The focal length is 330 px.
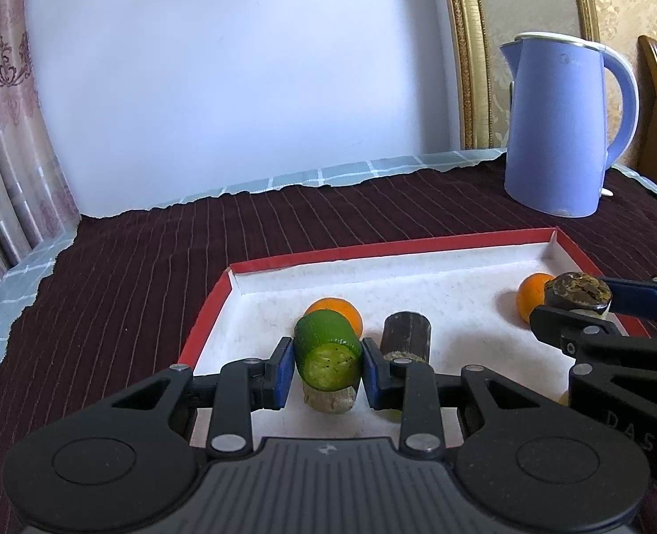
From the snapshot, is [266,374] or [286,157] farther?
[286,157]

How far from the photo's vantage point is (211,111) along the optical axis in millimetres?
755

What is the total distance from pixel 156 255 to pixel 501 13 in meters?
0.819

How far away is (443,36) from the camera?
59.3cm

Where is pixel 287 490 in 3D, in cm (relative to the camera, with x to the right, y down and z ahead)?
(-0.7, 3.9, 4.8)

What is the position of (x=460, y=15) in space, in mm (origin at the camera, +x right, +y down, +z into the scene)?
(273, -521, 498)

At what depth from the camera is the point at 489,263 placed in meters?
0.282

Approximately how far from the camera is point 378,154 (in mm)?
811

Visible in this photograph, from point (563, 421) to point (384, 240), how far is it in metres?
0.306

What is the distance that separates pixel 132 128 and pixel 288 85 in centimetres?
46.9

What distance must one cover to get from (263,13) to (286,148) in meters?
0.367

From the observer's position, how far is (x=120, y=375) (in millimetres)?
238

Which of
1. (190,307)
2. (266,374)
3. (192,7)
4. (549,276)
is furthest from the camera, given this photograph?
(192,7)

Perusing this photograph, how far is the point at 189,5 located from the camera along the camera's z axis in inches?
23.01

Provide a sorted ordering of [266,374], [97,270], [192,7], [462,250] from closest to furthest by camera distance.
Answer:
1. [266,374]
2. [462,250]
3. [97,270]
4. [192,7]

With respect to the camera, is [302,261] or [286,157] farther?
[286,157]

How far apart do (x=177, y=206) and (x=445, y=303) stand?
0.495 m

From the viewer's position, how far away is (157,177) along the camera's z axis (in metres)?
0.857

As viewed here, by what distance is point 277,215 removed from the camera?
0.446 meters

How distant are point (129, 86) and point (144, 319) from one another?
30.53 inches

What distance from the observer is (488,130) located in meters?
0.642

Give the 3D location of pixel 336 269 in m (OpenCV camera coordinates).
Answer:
(0.007, 0.002, 0.288)

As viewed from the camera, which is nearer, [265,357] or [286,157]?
[265,357]
